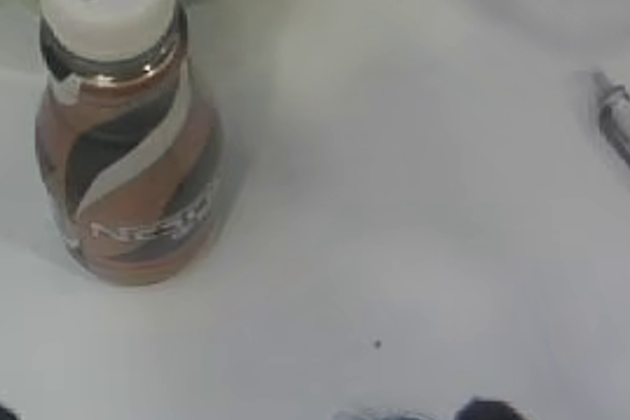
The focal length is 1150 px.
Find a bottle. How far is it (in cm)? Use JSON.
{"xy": [127, 125], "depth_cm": 30.2}
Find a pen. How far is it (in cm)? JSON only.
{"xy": [626, 127], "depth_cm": 42.4}
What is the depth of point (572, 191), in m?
0.422
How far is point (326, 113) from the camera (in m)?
0.432
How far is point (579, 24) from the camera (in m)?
0.448
